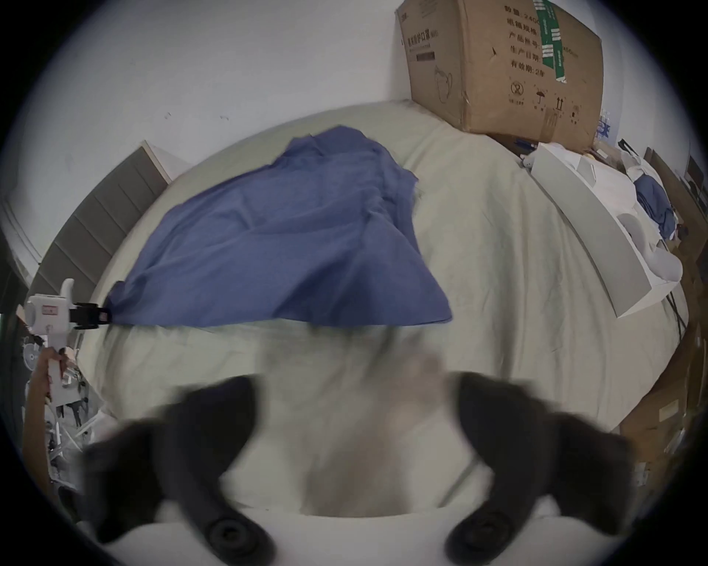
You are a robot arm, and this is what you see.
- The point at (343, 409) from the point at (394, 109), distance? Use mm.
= 844
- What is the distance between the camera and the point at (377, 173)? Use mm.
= 270
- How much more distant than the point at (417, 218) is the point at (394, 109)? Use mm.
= 353
